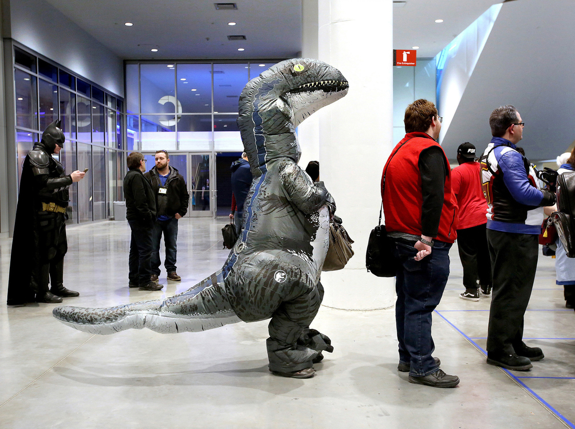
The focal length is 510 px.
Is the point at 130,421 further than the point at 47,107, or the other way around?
the point at 47,107

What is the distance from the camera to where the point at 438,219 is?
2771mm

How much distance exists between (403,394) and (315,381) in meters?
0.53

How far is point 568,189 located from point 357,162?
193 centimetres

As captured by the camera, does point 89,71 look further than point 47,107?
Yes

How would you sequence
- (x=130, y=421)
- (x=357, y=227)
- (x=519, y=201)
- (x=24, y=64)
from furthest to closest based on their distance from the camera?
(x=24, y=64) > (x=357, y=227) > (x=519, y=201) > (x=130, y=421)

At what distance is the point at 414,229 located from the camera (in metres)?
2.93

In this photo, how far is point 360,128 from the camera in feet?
15.7

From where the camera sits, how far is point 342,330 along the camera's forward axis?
166 inches

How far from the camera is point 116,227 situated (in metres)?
15.5

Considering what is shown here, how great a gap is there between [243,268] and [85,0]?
45.5 ft

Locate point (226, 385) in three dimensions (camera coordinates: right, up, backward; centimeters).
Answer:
(-37, -103, -307)

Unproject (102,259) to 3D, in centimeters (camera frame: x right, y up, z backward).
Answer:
(-307, -76, -852)

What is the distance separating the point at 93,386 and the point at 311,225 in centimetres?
163

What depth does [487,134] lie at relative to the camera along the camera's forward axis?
16.5m

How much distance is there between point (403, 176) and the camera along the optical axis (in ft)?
9.64

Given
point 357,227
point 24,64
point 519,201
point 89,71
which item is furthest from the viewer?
point 89,71

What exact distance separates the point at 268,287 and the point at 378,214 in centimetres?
226

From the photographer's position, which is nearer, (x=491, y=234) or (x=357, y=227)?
(x=491, y=234)

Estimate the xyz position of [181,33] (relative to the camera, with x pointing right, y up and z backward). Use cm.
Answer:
(-352, 604, -1705)

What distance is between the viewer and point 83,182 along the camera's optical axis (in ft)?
54.6

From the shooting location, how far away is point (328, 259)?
3301 mm

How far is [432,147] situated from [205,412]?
188cm
